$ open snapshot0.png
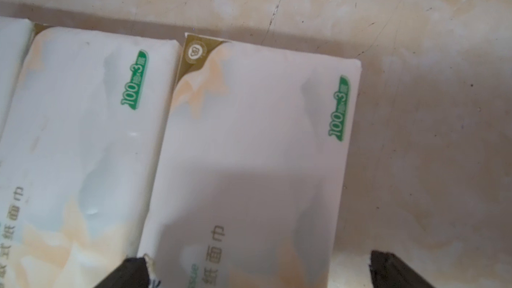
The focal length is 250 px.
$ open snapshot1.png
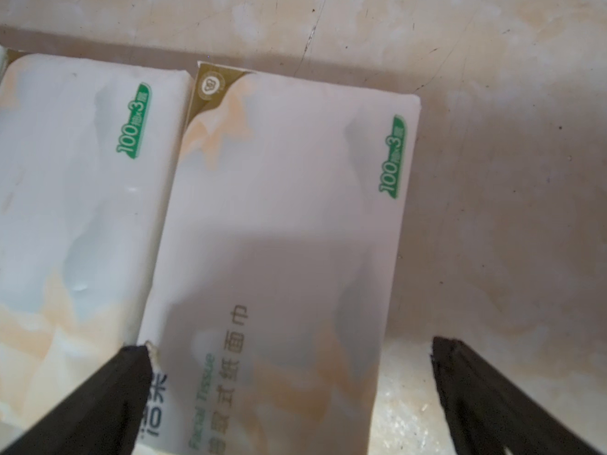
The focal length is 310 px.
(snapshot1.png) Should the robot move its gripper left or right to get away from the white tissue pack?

right

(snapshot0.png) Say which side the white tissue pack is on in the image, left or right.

left

